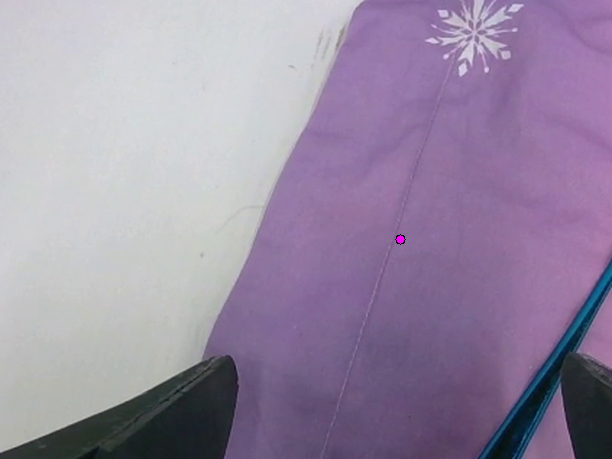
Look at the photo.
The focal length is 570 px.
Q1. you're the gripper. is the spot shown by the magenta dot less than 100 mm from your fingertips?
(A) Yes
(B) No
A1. A

